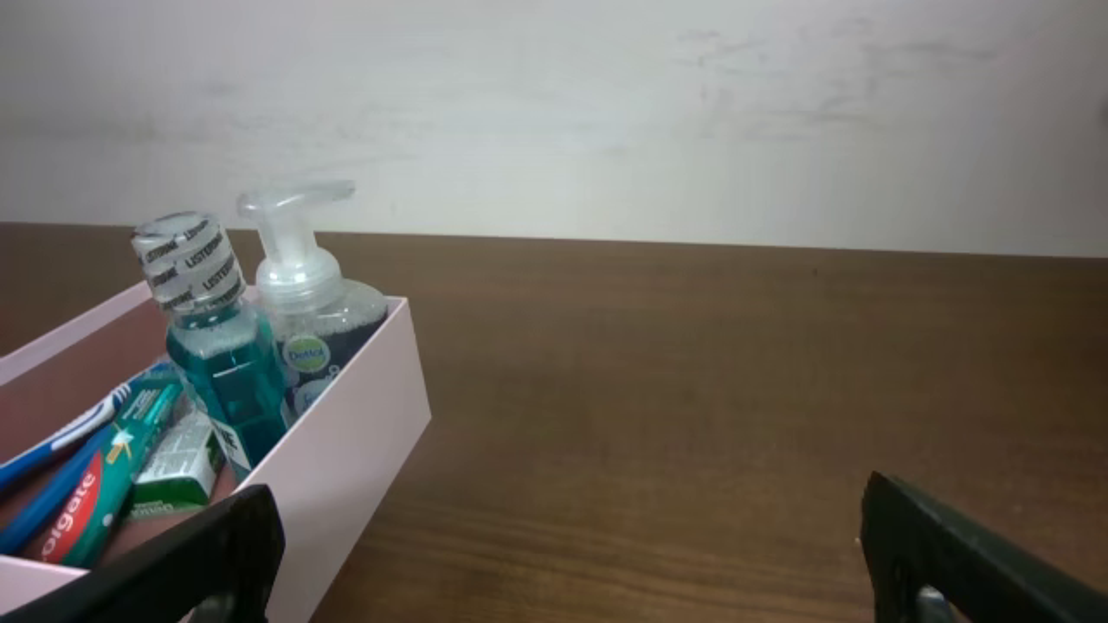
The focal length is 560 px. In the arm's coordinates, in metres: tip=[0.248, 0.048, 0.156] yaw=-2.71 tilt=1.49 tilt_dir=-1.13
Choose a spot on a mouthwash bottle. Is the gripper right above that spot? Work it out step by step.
Mouthwash bottle: at (220, 346)
Where the gripper would land: below the image
Gap right in the image ≈ -0.131 m
Gap up in the image ≈ 0.115 m
Image right, in the arm's axes = (cos(yaw), sin(yaw)) = (cos(-2.71), sin(-2.71)) = (-0.908, -0.418)
Image up, in the arm's axes = (-sin(yaw), cos(yaw)) = (0.418, -0.908)
Move = gap right · image right + gap up · image up = -0.131 · (-0.908, -0.418) + 0.115 · (0.418, -0.908) = (0.167, -0.050) m
Target = tip + move = (0.248, 0.048) + (0.167, -0.050) = (0.415, -0.002) m
Length of the move = √(0.167² + (-0.050)²) = 0.174 m
Lined up (within 0.02 m)? 0.174 ≥ 0.02, so no
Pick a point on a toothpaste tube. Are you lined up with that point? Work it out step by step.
Toothpaste tube: at (82, 526)
Where the gripper would land: below the image
Gap right in the image ≈ -0.237 m
Gap up in the image ≈ 0.118 m
Image right, in the arm's axes = (cos(yaw), sin(yaw)) = (cos(-2.71), sin(-2.71)) = (-0.908, -0.418)
Image up, in the arm's axes = (-sin(yaw), cos(yaw)) = (0.418, -0.908)
Move = gap right · image right + gap up · image up = -0.237 · (-0.908, -0.418) + 0.118 · (0.418, -0.908) = (0.265, -0.008) m
Target = tip + move = (0.248, 0.048) + (0.265, -0.008) = (0.513, 0.040) m
Length of the move = √(0.265² + (-0.008)²) = 0.265 m
Lined up (within 0.02 m)? 0.265 ≥ 0.02, so no
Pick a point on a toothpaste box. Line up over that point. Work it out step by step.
Toothpaste box: at (175, 481)
Where the gripper would land: below the image
Gap right in the image ≈ -0.210 m
Gap up in the image ≈ 0.149 m
Image right, in the arm's axes = (cos(yaw), sin(yaw)) = (cos(-2.71), sin(-2.71)) = (-0.908, -0.418)
Image up, in the arm's axes = (-sin(yaw), cos(yaw)) = (0.418, -0.908)
Move = gap right · image right + gap up · image up = -0.210 · (-0.908, -0.418) + 0.149 · (0.418, -0.908) = (0.253, -0.048) m
Target = tip + move = (0.248, 0.048) + (0.253, -0.048) = (0.501, 0.000) m
Length of the move = √(0.253² + (-0.048)²) = 0.258 m
Lined up before moving (within 0.02 m)? 0.258 ≥ 0.02, so no
